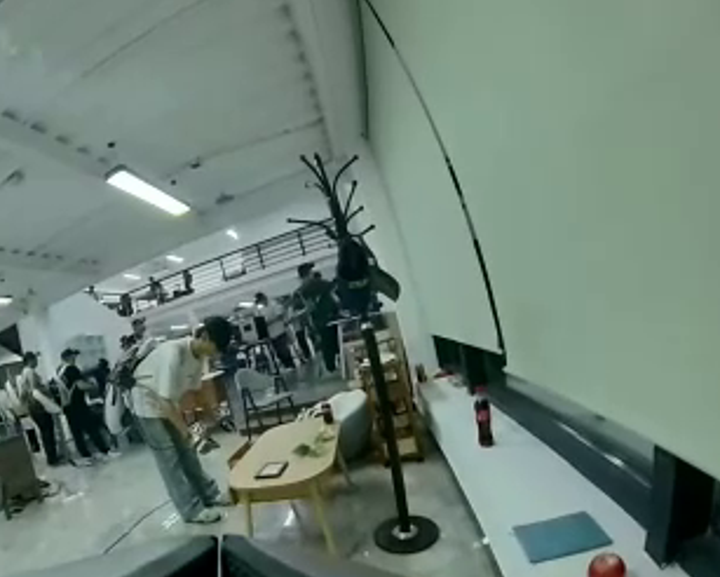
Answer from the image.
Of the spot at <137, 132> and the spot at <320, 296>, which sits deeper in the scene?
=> From the camera's viewpoint, the farther of the spot at <137, 132> and the spot at <320, 296> is the spot at <320, 296>.
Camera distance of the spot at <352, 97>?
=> Measured from the camera, the spot at <352, 97> is 8.9 ft away.
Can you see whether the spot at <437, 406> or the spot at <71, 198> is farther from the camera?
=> Depth comparison of the spot at <437, 406> and the spot at <71, 198>: the farther is the spot at <71, 198>.
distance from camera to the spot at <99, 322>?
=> From where the picture was taken, the spot at <99, 322> is about 12.5 ft away.
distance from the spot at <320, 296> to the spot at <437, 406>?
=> The actual distance between the spot at <320, 296> and the spot at <437, 406> is close to 9.1 ft.
